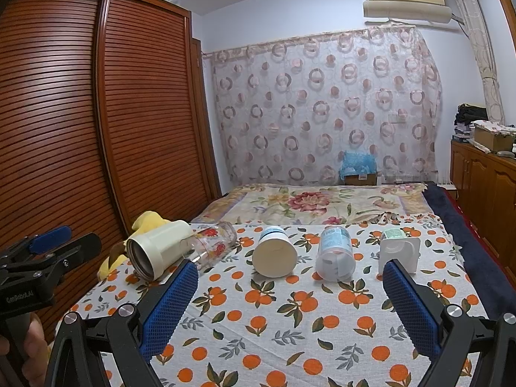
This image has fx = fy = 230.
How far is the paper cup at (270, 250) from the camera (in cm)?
36.7
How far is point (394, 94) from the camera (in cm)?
184.2
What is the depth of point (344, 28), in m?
1.73
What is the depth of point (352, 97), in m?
1.98
